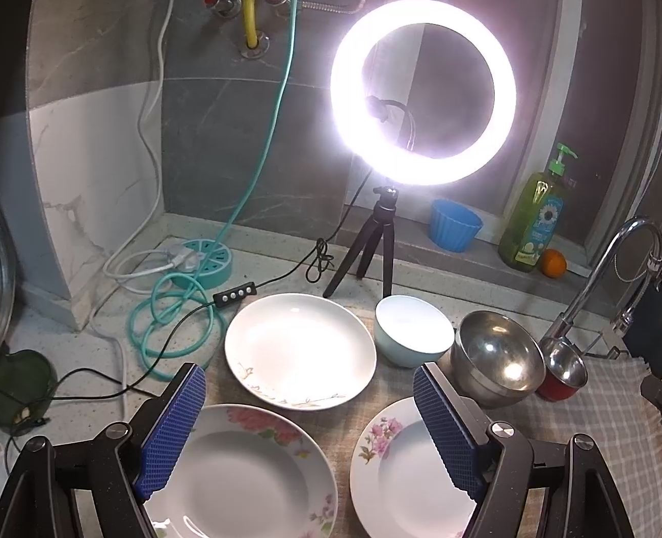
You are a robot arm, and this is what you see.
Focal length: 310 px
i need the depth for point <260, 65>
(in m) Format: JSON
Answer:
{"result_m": 0.417}
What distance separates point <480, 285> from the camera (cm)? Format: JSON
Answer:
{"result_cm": 59.4}
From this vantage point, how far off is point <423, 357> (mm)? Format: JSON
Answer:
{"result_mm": 348}
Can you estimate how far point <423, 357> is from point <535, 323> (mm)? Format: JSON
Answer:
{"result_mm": 436}
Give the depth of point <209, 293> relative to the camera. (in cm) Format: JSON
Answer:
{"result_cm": 48.1}
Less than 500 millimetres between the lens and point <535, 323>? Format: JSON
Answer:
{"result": false}
